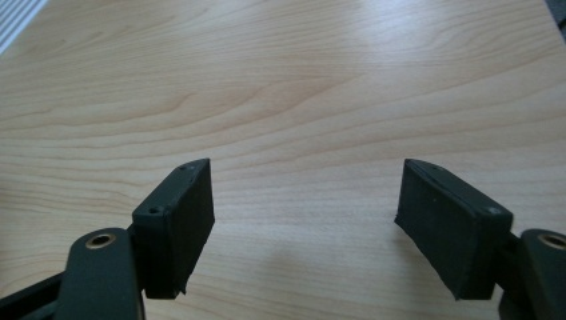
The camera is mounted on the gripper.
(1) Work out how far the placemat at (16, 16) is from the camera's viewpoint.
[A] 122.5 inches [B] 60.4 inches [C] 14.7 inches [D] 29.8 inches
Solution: [C] 14.7 inches
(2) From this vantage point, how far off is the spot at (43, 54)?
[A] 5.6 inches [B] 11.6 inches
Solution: [B] 11.6 inches
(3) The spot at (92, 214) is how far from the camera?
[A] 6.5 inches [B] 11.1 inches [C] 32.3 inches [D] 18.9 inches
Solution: [A] 6.5 inches
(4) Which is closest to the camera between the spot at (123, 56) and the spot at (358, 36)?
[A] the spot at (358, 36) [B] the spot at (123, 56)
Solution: [A] the spot at (358, 36)
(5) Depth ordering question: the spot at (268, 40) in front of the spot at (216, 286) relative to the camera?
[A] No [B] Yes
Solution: [A] No
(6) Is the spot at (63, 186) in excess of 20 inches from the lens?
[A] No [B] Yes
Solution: [A] No
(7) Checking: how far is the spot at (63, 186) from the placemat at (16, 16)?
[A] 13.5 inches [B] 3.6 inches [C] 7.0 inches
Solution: [A] 13.5 inches
